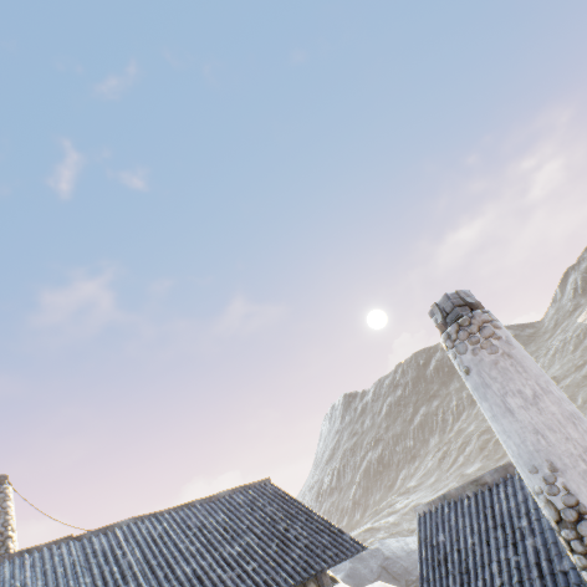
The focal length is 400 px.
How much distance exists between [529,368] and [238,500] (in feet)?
33.4

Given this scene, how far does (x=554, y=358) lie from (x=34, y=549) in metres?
83.9

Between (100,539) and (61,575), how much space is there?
4.48 ft

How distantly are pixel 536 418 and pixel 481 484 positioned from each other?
4522 millimetres

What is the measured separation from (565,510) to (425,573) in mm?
5305

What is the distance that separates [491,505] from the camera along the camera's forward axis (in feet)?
23.5

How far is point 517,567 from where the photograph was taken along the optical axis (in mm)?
6032

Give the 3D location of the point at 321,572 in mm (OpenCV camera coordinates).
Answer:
(647, 6426, 8602)

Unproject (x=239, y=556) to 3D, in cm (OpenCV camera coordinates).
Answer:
(-129, 638, 912)

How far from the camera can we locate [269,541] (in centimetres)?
972

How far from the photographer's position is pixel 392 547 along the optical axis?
1297 inches

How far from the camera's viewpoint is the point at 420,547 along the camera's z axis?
817cm

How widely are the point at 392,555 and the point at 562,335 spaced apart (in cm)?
6562

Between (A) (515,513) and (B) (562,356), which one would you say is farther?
(B) (562,356)

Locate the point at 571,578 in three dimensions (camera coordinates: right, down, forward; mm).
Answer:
(3952, 4079, 5268)

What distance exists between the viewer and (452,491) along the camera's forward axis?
8143 mm

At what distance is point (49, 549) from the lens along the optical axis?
943cm

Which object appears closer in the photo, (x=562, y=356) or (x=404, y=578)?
(x=404, y=578)

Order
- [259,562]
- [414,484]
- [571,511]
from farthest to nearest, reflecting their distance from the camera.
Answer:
[414,484]
[259,562]
[571,511]

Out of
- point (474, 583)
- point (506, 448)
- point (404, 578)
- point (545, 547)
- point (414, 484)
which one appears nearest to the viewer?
point (506, 448)

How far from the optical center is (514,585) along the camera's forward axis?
19.5 feet

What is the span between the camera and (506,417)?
13.9ft

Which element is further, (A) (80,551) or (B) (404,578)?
(B) (404,578)
